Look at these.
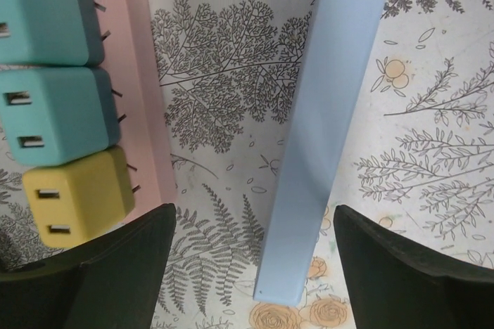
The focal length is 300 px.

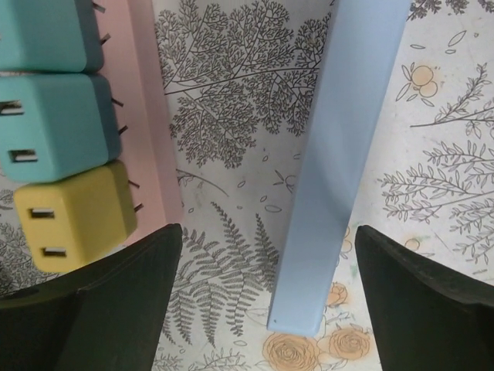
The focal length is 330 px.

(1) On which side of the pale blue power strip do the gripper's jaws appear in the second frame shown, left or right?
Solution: left
